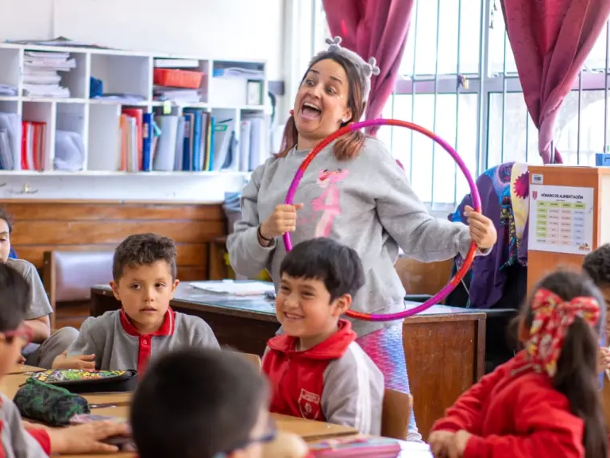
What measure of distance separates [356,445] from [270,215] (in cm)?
88

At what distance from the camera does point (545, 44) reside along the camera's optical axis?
4.98m

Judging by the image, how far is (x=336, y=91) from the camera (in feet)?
9.65

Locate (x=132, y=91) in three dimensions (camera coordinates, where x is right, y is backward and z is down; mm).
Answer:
(-1049, -6381, -832)

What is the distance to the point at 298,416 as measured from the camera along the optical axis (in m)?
2.36

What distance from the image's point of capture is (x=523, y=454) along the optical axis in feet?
5.87

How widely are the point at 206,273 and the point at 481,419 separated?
190 inches

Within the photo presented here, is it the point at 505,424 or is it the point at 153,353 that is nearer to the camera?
the point at 505,424

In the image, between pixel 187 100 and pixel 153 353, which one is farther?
pixel 187 100

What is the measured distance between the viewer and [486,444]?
185cm

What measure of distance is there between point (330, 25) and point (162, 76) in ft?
3.50

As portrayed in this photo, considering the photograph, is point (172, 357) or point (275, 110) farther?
point (275, 110)

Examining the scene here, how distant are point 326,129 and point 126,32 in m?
3.90

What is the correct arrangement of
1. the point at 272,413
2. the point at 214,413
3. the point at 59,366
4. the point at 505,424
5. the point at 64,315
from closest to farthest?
the point at 214,413 < the point at 505,424 < the point at 272,413 < the point at 59,366 < the point at 64,315

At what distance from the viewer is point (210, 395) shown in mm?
1160

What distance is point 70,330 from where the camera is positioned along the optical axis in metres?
3.69

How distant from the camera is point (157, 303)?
294cm

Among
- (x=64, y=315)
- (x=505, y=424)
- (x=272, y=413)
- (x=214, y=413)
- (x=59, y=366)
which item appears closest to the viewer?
(x=214, y=413)

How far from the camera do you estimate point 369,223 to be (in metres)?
2.86

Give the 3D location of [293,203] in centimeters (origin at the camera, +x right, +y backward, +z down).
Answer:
(-3, -291, -7)

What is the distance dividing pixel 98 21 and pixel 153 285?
3.82m

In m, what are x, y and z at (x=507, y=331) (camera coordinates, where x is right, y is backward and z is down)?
(0.41, -2.09, 0.21)

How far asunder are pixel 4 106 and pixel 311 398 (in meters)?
4.21
